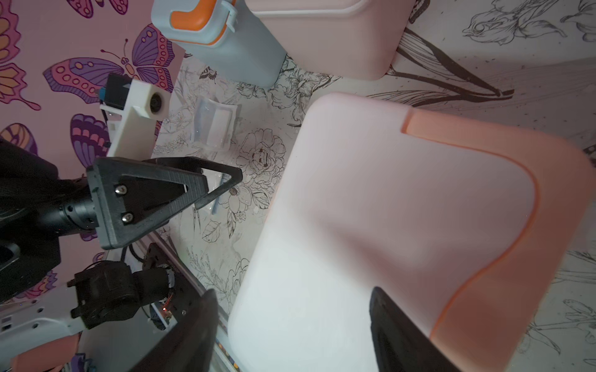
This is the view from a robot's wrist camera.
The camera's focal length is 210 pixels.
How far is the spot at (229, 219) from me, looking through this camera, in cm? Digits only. 39.8
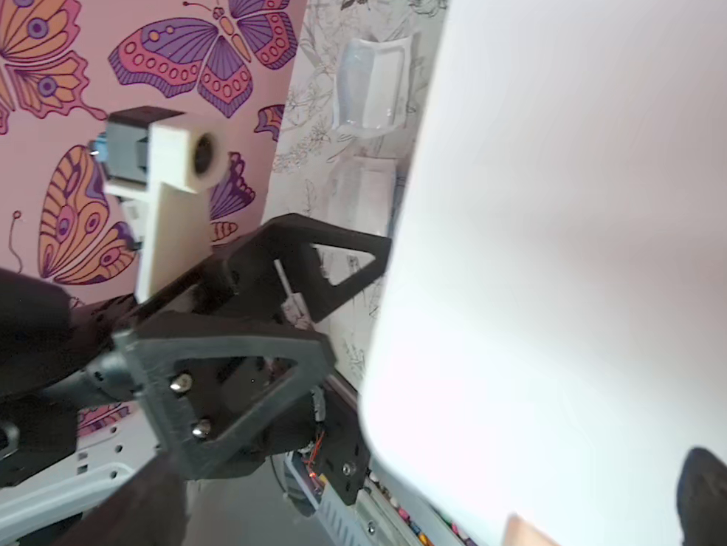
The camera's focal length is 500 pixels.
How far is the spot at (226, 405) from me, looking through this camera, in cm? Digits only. 23.5
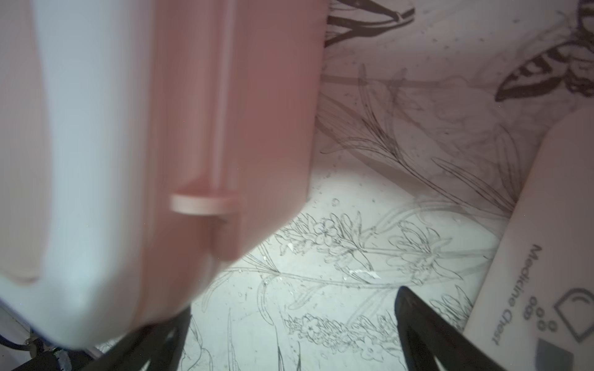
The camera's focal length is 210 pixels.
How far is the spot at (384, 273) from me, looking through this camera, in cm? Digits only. 16.9
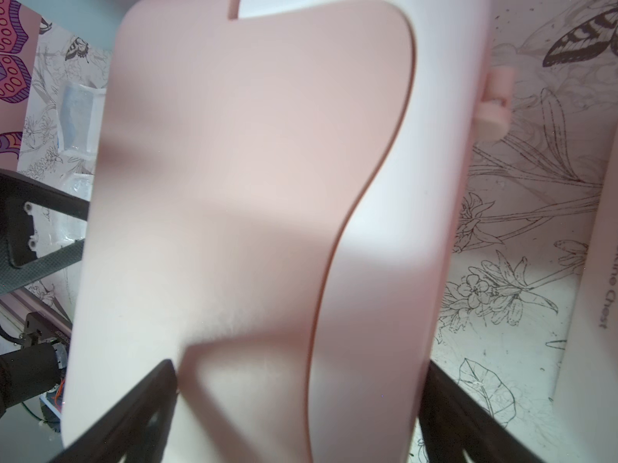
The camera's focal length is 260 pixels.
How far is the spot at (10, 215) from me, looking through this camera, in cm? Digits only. 13.5
